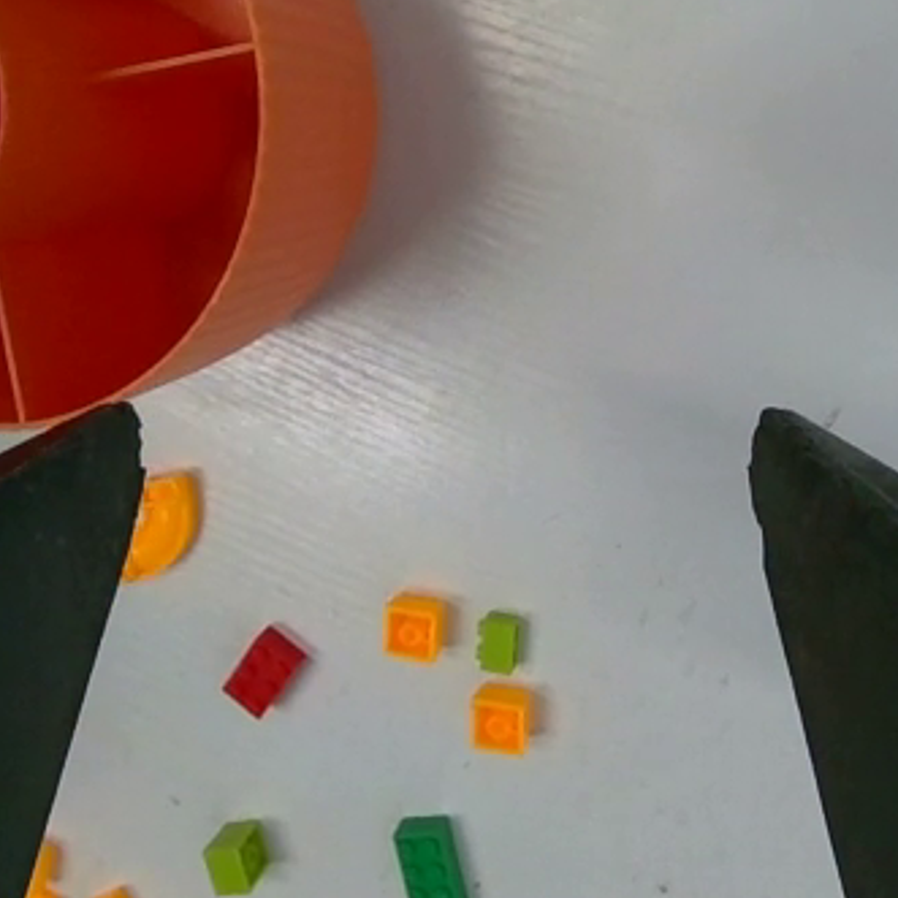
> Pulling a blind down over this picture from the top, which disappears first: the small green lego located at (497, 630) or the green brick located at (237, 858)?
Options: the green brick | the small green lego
the small green lego
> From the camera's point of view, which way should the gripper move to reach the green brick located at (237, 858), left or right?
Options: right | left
left
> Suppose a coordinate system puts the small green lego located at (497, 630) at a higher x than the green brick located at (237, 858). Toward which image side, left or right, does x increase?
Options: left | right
right
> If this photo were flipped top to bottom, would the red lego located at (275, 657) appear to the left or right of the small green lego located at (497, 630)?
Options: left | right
left
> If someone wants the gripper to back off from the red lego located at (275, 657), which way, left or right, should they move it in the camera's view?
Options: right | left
right
